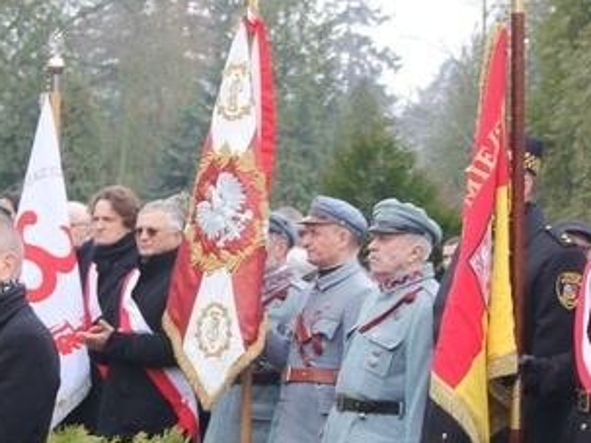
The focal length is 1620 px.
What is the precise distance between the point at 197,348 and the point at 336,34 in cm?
6263

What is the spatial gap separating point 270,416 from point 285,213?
8.95 ft

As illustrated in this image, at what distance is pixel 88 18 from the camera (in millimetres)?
37622

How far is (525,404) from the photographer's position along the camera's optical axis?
22.2ft

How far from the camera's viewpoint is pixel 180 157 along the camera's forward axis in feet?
123

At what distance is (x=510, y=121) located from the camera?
20.4 feet

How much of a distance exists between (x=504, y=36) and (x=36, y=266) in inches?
128

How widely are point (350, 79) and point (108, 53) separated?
99.5 feet

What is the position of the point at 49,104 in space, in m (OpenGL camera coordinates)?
(-1.41, 0.68, -9.28)

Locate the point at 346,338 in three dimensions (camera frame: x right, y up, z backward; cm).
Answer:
(22, -52, -723)

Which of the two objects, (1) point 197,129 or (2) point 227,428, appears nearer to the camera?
(2) point 227,428

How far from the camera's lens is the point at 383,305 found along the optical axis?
6.76 meters

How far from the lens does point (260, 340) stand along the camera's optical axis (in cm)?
753

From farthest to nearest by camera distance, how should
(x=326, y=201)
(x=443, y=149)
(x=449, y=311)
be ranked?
(x=443, y=149) → (x=326, y=201) → (x=449, y=311)

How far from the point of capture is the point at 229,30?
43.6 meters

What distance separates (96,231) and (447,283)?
2.83 meters

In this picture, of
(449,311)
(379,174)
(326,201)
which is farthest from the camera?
(379,174)

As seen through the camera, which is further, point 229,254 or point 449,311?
point 229,254

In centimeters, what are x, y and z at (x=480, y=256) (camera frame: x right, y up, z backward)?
(69, -13, -616)

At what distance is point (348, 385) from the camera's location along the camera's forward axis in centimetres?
673

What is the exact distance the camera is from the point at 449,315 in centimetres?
611

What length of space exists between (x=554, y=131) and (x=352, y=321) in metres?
17.7

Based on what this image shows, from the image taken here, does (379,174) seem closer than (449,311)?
No
